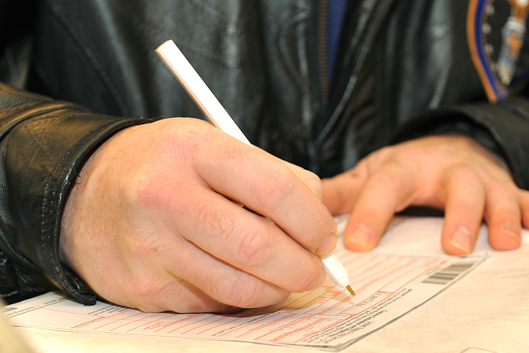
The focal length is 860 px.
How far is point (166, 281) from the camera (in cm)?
35.4
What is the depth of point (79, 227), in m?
0.367
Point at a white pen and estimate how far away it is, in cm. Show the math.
Pixel: (229, 128)
Opposite edges: (163, 44), (354, 294)
Size in pixels = sqrt((354 - 163)^2 + (294 - 44)^2) = 315 px
Real size ≈ 12.7 cm
Distance = focal length * real size / size in pixels = 860 * 12.7 / 315 = 34.7 cm
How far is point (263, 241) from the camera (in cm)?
32.4
